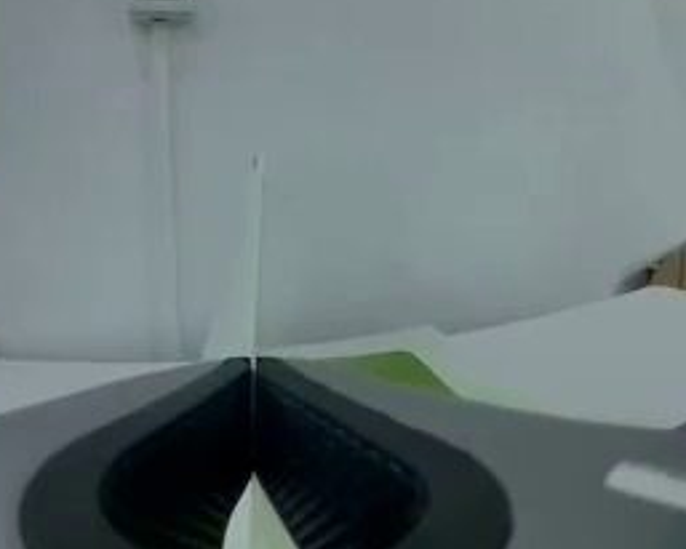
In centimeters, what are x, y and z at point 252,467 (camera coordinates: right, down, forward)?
(-2.3, 5.5, 11.2)

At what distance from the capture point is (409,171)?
2.033 ft

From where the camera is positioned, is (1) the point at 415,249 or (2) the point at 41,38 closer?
(2) the point at 41,38

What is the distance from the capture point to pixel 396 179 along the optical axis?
2.014ft

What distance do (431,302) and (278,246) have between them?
0.949 feet

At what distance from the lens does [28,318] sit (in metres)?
0.451

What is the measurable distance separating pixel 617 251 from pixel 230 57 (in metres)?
0.979

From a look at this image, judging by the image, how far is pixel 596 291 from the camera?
3.058ft

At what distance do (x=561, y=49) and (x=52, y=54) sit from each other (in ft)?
2.980

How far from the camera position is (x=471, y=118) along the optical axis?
2.115 feet

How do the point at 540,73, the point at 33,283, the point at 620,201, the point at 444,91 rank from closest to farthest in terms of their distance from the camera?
the point at 33,283 → the point at 444,91 → the point at 540,73 → the point at 620,201

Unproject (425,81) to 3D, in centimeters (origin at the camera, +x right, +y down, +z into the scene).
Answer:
(14.0, -29.6, 59.0)

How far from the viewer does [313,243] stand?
1.927ft

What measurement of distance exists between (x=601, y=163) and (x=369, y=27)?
63.5cm

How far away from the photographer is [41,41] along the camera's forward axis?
0.351 m

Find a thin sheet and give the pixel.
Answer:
(257, 267)

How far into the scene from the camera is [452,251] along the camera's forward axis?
2.287ft

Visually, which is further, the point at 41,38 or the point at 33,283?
the point at 33,283
